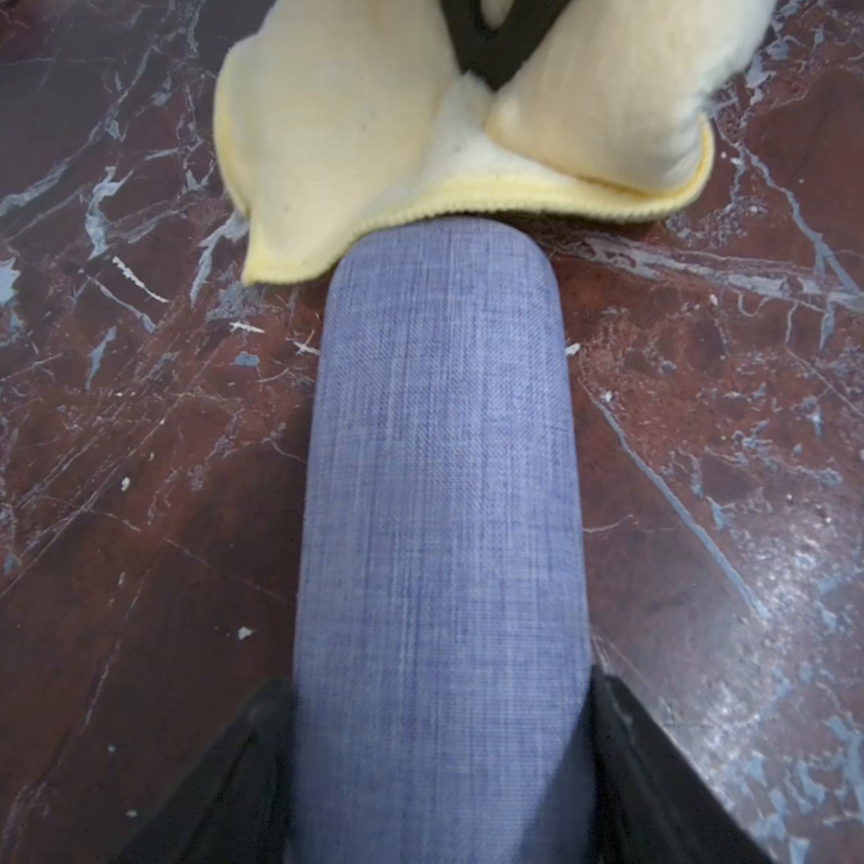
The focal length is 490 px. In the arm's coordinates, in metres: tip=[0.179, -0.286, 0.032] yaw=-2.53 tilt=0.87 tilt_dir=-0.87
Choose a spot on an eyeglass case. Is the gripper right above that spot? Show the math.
Eyeglass case: pixel (441, 523)
Where the gripper would land: (442, 704)
Offset right in the picture ≈ 0.002 m
Offset up in the picture ≈ 0.030 m
Picture right, in the arm's axes = (cos(yaw), sin(yaw)) = (cos(-2.53), sin(-2.53)) = (-0.819, -0.574)
Picture up, in the arm's axes = (-sin(yaw), cos(yaw)) = (0.574, -0.819)
Move = offset right × picture right + offset up × picture up = 0.002 × (-0.819, -0.574) + 0.030 × (0.574, -0.819) = (0.016, -0.026) m
New position = tip + move = (0.179, -0.286) + (0.016, -0.026) = (0.195, -0.312) m
Distance to move = √(0.016² + (-0.026)²) = 0.031 m
Lined up (within 0.02 m)? 0.031 ≥ 0.02, so no
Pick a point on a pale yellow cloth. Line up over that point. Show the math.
Pale yellow cloth: pixel (351, 149)
Where the gripper would land: (442, 704)
Offset right in the picture ≈ -0.026 m
Offset up in the picture ≈ 0.138 m
Picture right, in the arm's axes = (cos(yaw), sin(yaw)) = (cos(-2.53), sin(-2.53)) = (-0.819, -0.574)
Picture up, in the arm's axes = (-sin(yaw), cos(yaw)) = (0.574, -0.819)
Move = offset right × picture right + offset up × picture up = -0.026 × (-0.819, -0.574) + 0.138 × (0.574, -0.819) = (0.101, -0.098) m
New position = tip + move = (0.179, -0.286) + (0.101, -0.098) = (0.280, -0.384) m
Distance to move = √(0.101² + (-0.098)²) = 0.141 m
Lined up already (within 0.02 m)? 0.141 ≥ 0.02, so no
